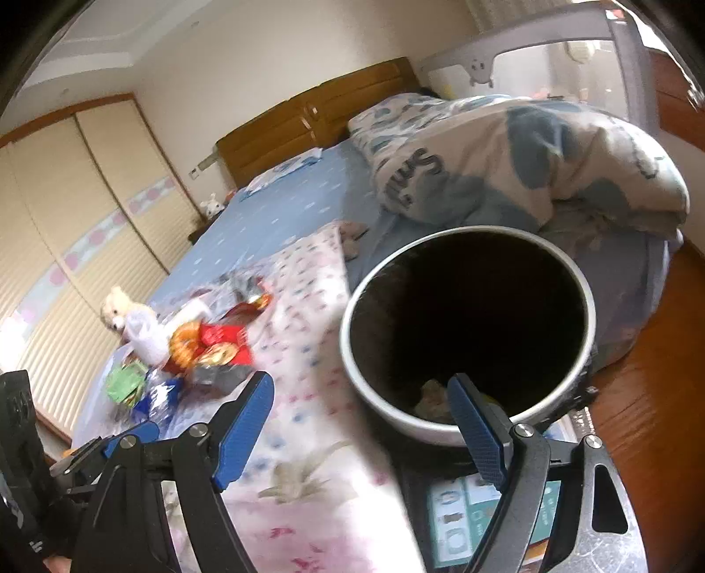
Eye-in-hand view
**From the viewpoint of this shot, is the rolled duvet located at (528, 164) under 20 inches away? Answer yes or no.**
yes

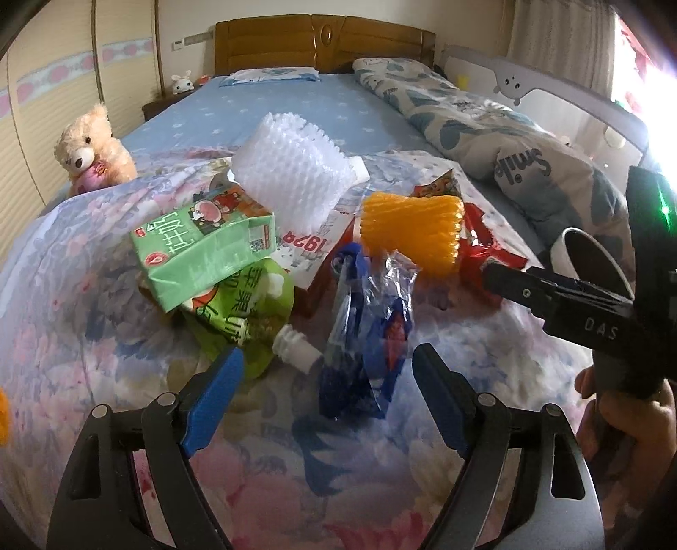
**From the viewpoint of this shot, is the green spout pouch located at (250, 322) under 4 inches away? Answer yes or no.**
no

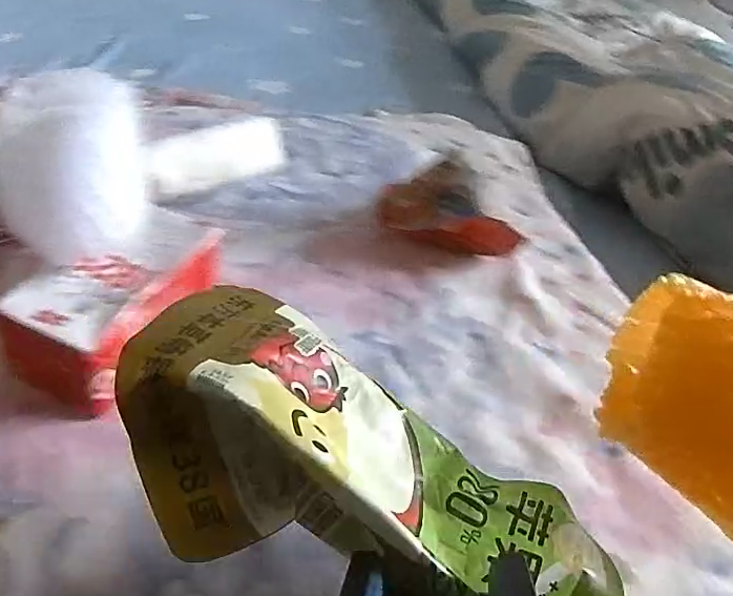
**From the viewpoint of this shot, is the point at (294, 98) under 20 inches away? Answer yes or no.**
no

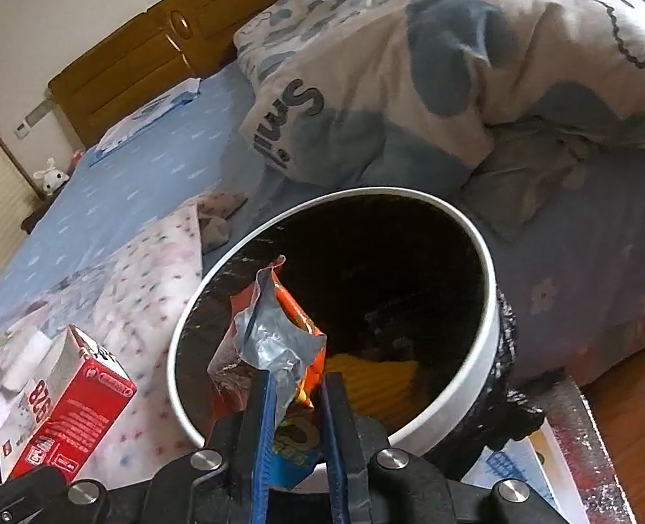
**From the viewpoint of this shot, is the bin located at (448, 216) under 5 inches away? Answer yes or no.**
no

